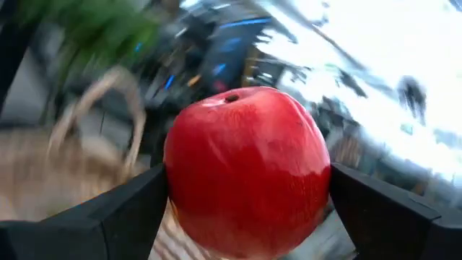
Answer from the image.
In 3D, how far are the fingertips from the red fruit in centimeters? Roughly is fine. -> 3 centimetres
